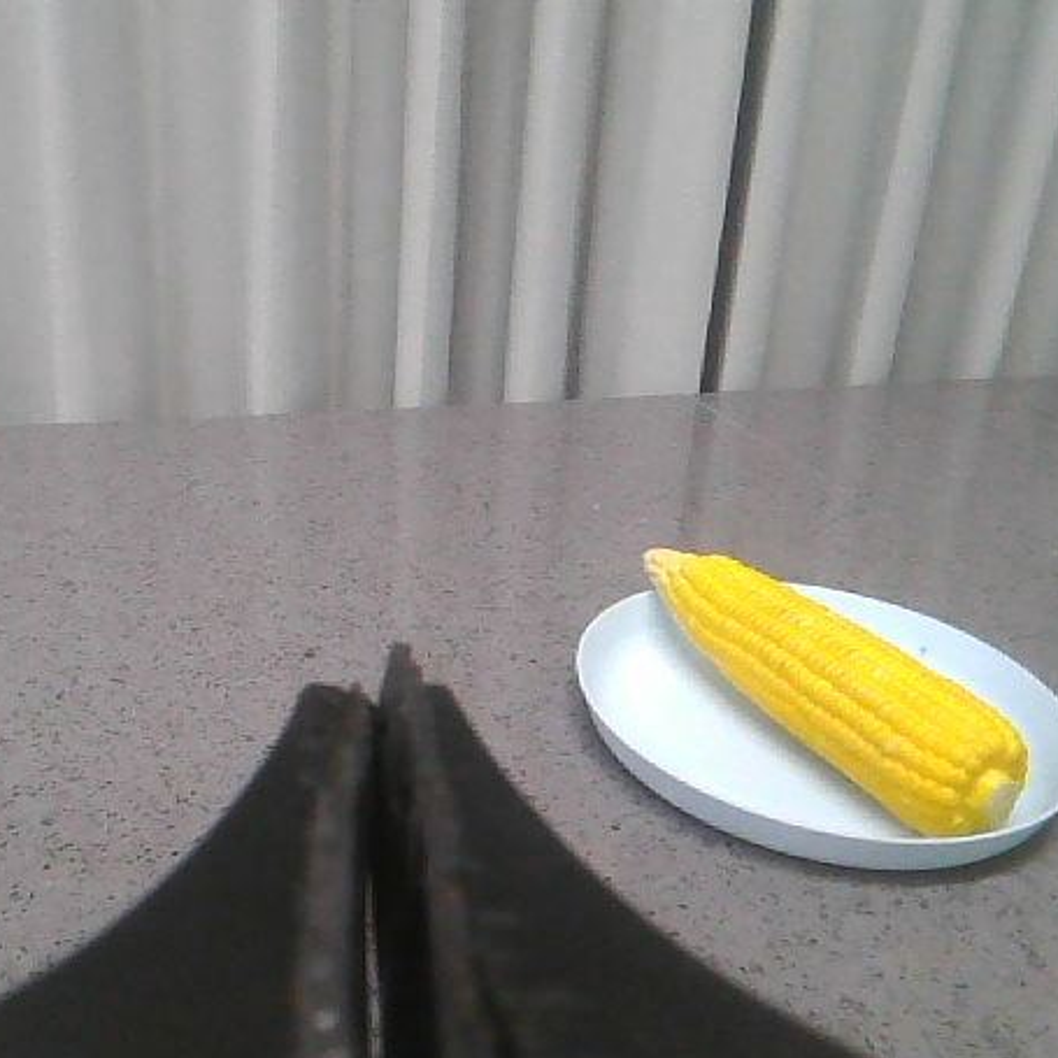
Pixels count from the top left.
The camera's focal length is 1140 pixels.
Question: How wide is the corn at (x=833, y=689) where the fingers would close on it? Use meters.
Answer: ~0.050 m.

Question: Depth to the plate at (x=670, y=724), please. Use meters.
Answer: ~0.450 m.

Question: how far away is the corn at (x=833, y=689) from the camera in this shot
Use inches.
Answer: ~16.3 in.

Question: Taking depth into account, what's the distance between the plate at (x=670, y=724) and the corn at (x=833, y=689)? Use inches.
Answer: ~2.5 in.

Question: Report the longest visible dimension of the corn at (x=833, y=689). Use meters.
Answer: ~0.178 m.

